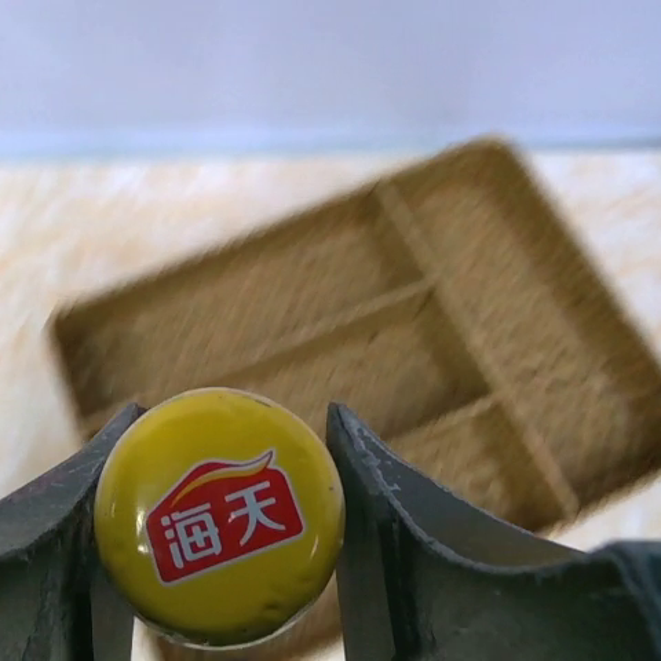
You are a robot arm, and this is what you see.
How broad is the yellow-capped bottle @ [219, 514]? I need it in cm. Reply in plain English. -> To fit around the yellow-capped bottle @ [219, 514], the fingers should spread 3.7 centimeters.
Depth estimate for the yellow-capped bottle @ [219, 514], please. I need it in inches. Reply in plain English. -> The yellow-capped bottle @ [219, 514] is at a depth of 3.4 inches.
